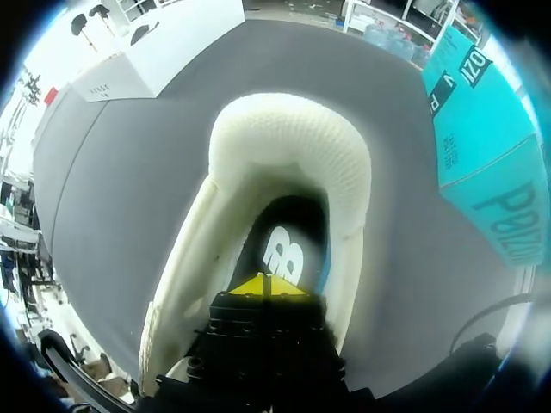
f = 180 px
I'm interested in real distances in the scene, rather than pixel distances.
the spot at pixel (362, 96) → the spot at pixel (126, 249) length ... 0.327 m
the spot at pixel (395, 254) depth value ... 0.134 m
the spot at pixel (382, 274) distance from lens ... 0.132 m
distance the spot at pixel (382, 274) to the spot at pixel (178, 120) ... 0.267 m
